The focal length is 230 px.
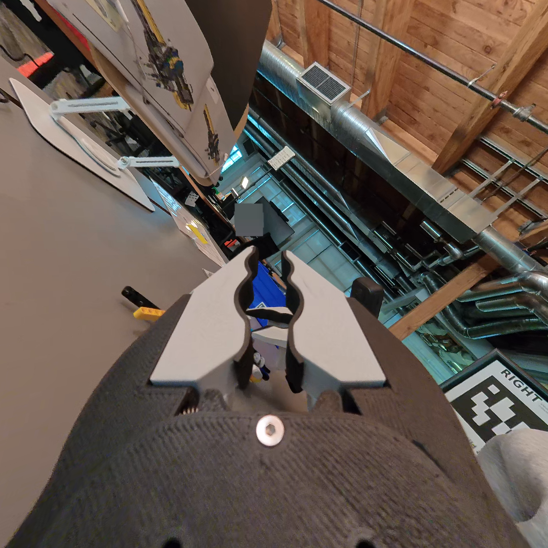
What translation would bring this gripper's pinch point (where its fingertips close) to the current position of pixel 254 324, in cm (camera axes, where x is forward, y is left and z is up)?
(31.4, 3.9, -11.7)

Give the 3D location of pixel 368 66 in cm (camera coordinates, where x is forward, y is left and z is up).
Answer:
(269.2, -110.4, 242.8)

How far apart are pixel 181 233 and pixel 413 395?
60.6 centimetres

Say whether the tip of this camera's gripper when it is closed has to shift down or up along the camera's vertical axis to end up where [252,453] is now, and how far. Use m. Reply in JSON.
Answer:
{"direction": "down", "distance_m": 0.051}

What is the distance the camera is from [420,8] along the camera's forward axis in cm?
221.2

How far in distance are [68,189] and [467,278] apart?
352.8 cm

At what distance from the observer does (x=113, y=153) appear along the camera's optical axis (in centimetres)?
55.4

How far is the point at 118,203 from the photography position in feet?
1.23

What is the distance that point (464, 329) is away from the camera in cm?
354.0

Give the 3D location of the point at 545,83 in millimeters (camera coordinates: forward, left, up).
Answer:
(1872, -2209, 1551)

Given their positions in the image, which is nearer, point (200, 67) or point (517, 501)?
point (517, 501)

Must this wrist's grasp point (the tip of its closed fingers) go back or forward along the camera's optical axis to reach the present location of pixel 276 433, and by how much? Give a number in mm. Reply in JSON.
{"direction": "back", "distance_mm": 101}

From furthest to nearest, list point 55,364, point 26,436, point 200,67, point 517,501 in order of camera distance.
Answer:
point 200,67, point 517,501, point 55,364, point 26,436

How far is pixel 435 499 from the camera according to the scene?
4.1 cm

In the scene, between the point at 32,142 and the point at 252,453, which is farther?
the point at 32,142

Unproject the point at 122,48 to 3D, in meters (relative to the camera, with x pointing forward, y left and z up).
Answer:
(0.269, 0.178, 0.265)

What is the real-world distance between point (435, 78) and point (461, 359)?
5172 millimetres

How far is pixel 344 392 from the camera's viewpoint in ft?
0.21

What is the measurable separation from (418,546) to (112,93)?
501.7 cm

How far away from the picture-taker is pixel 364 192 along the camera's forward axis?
188.45 inches

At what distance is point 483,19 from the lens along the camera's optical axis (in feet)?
6.30

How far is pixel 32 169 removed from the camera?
0.24 meters

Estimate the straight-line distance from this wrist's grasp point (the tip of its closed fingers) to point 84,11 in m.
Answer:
0.34

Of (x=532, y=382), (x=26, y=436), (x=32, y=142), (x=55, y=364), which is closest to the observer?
(x=26, y=436)

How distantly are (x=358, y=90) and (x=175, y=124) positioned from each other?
4.33 meters

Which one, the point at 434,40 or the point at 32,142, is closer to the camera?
the point at 32,142
